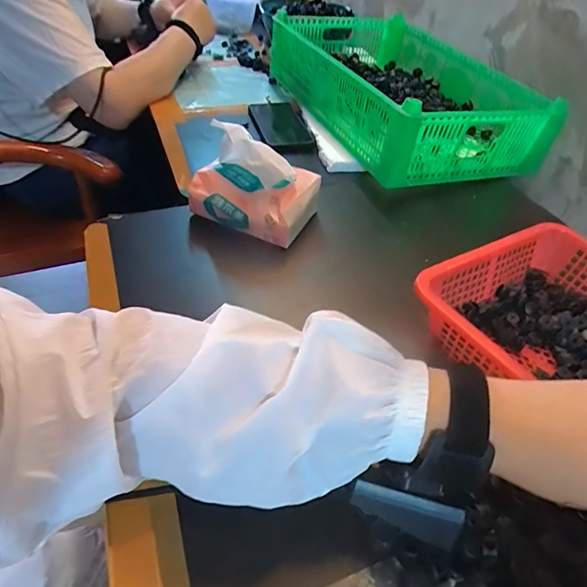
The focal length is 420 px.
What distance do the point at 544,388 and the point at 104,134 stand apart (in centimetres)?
93.8

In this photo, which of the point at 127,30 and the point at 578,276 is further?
the point at 127,30

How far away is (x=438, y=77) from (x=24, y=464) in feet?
2.891

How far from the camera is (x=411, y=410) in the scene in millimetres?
226

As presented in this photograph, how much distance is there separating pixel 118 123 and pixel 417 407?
72.7 centimetres

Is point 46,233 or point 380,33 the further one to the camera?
point 46,233

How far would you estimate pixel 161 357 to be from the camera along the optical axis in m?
0.216

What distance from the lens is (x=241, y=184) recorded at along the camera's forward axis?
1.600 feet

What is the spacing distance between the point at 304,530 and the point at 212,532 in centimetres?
6.1

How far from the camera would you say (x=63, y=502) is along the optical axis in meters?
0.203

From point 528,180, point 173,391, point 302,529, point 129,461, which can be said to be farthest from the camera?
point 528,180

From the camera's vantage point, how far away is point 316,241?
512mm

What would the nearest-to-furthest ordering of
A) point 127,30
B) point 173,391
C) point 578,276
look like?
point 173,391 < point 578,276 < point 127,30

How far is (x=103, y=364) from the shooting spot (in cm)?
21.1

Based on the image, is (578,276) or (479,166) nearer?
(578,276)

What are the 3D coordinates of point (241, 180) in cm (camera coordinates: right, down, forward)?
(-6.0, -13.0, 48.7)

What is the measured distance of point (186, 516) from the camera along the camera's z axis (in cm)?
27.3

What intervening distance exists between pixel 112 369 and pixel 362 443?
0.136 metres

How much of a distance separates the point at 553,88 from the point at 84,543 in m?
0.863

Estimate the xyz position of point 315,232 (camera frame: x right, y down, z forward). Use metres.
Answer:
(0.028, -0.075, 0.521)

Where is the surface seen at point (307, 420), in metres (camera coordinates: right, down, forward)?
(0.007, 0.067, 0.221)

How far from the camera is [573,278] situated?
435mm

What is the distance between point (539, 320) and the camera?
402mm
